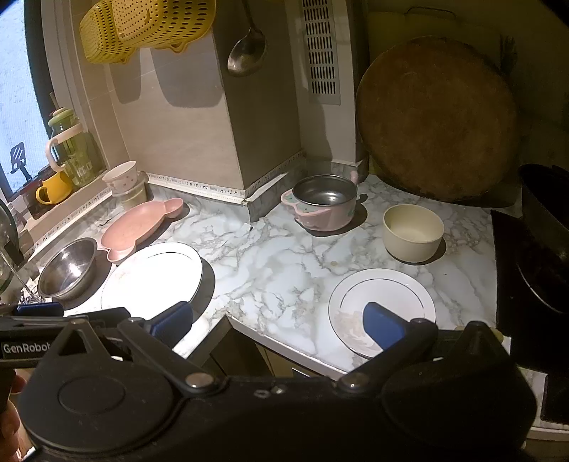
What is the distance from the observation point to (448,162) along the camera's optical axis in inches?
18.88

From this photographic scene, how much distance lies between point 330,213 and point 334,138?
255mm

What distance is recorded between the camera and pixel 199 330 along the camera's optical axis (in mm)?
373

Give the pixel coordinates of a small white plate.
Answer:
(382, 303)

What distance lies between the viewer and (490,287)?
34.4 cm

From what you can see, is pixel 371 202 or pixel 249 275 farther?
pixel 371 202

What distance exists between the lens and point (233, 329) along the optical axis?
1.344 ft

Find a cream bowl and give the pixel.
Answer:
(412, 233)

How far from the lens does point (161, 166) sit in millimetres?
660

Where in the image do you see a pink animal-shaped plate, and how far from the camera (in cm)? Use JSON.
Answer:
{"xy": [139, 225], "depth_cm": 63.0}

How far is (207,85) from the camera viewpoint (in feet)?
1.344

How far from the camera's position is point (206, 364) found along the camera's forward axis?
376mm

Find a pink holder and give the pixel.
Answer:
(323,202)

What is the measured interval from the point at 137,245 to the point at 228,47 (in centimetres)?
46.7

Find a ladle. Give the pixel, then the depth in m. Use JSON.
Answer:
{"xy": [246, 49], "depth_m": 0.358}

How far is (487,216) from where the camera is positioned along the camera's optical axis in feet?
1.600

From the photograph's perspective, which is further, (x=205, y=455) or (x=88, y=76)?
(x=88, y=76)

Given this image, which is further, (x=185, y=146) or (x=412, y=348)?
(x=185, y=146)

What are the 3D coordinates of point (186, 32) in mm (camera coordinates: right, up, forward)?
(-151, 342, 315)

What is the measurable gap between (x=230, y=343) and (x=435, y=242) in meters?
0.374

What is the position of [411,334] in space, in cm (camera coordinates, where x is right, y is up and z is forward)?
(4.5, -3.1, 7.7)

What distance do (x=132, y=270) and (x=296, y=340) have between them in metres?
0.347

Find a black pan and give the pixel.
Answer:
[548,227]
